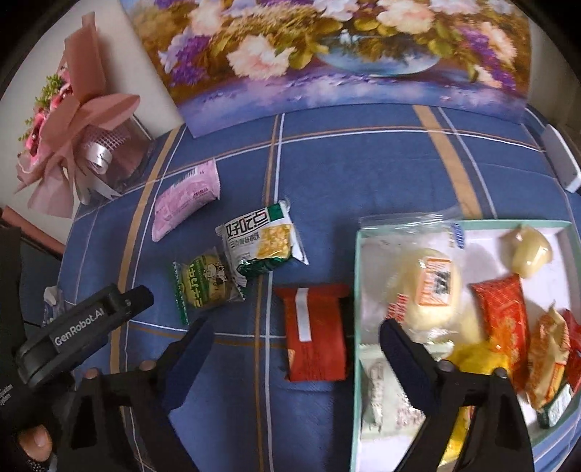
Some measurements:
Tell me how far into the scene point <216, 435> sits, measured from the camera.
~6.0 inches

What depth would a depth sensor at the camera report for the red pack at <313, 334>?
~5.8 inches

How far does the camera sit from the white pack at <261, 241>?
~7.1 inches

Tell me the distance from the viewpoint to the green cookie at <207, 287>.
~7.4 inches

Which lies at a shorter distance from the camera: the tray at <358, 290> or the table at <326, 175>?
The tray

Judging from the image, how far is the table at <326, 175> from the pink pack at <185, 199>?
~6.1 inches

